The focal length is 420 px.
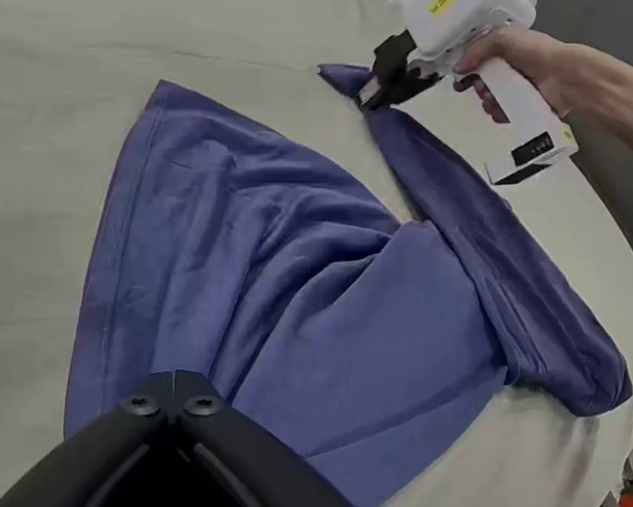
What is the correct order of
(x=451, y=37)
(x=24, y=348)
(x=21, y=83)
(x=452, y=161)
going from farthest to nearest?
(x=452, y=161)
(x=451, y=37)
(x=21, y=83)
(x=24, y=348)

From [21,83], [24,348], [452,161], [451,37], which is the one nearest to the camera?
[24,348]

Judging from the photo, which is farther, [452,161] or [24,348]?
[452,161]

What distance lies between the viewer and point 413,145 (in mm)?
458

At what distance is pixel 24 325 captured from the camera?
0.168m

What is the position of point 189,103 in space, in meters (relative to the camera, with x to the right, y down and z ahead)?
(-0.102, -0.125, 0.322)

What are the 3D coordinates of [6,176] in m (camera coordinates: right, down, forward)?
(-0.187, -0.044, 0.202)

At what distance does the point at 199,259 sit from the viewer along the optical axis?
239 mm

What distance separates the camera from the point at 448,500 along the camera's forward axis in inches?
9.41

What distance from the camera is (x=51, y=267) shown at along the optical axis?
192 millimetres

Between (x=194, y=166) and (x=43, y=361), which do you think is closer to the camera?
(x=43, y=361)

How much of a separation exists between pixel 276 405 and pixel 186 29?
41.2 cm

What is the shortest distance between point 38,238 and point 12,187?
43 millimetres

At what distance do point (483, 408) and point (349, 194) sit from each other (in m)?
0.198

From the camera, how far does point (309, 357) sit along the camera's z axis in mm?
240

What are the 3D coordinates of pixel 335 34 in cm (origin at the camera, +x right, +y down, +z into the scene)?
(5.0, -35.0, 63.0)

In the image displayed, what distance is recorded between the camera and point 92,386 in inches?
6.74

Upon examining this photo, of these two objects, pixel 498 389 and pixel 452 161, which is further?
pixel 452 161

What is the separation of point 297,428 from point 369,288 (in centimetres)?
11.1

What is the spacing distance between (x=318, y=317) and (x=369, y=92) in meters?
0.303

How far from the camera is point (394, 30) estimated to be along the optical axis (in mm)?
843

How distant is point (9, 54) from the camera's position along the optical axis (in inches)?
10.12

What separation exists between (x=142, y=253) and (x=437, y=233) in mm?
255
